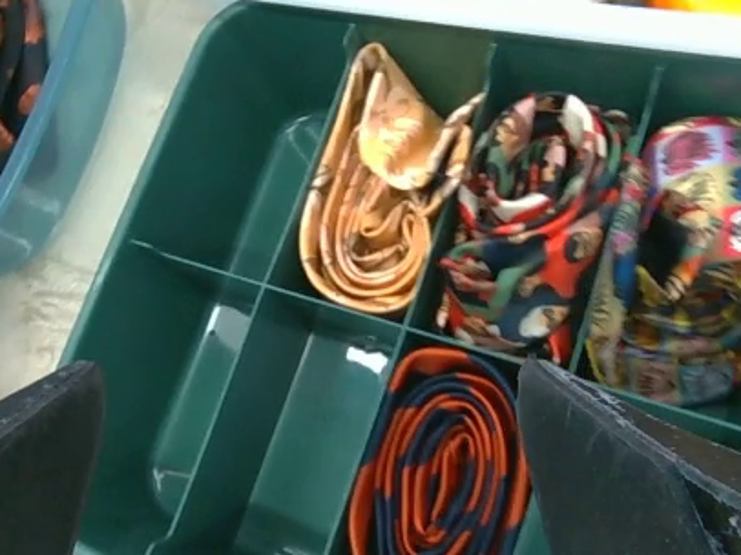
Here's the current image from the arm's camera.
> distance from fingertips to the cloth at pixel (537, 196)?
5.5 inches
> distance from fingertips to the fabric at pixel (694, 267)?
5.6 inches
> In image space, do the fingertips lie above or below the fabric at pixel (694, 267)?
below
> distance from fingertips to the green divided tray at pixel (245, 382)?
5.7 inches
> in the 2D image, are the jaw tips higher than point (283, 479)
yes
